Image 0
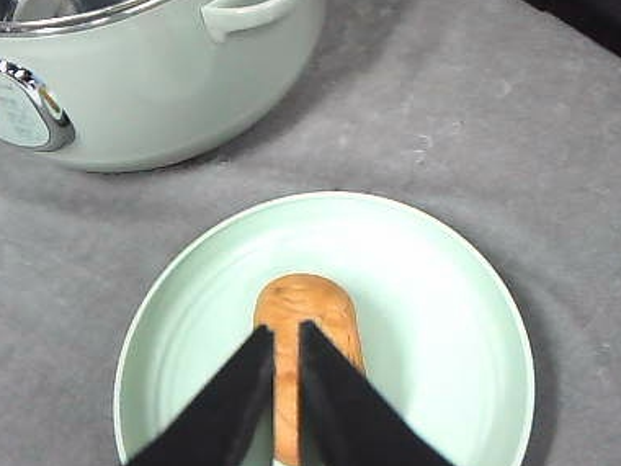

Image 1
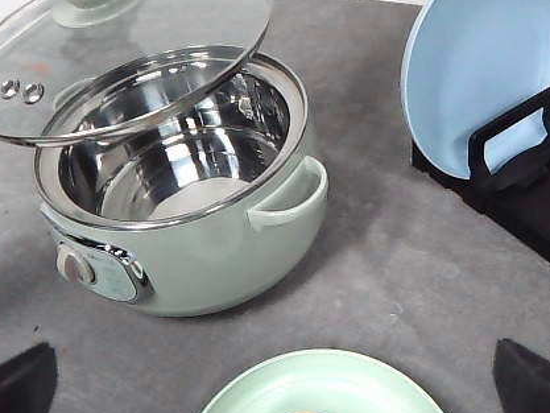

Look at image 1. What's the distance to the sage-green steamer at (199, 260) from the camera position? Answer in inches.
The estimated depth of the sage-green steamer at (199, 260) from the camera is 18.0 inches.
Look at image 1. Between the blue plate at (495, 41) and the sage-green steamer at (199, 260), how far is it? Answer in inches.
The Euclidean distance from the sage-green steamer at (199, 260) to the blue plate at (495, 41) measures 13.3 inches.
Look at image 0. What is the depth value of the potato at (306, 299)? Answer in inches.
From where the picture was taken, the potato at (306, 299) is about 13.6 inches away.
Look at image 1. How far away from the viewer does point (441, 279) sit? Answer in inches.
The distance between the lens and point (441, 279) is 20.4 inches.
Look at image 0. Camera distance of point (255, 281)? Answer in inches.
From the lens, point (255, 281) is about 16.1 inches away.
